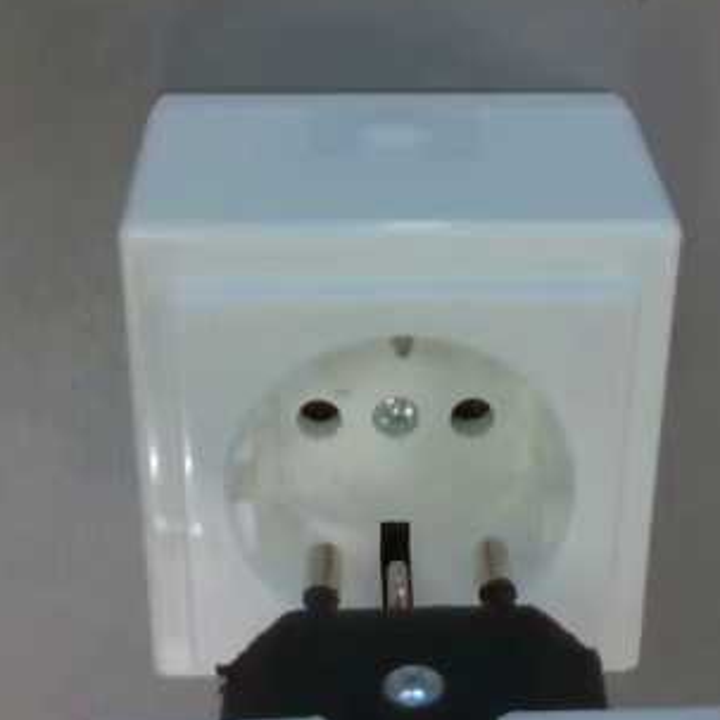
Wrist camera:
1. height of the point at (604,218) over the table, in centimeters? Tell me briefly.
It's 4.4 centimetres up.
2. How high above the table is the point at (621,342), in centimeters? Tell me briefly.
It's 4.8 centimetres up.
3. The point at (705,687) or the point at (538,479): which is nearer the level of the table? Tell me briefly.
The point at (705,687) is lower.
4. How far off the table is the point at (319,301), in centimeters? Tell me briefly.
It's 5.0 centimetres up.
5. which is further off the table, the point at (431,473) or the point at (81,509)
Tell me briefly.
It's the point at (431,473).
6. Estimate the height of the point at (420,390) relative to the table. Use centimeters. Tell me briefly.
Its height is 3.5 centimetres.
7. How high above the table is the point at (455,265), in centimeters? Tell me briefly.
It's 4.8 centimetres up.
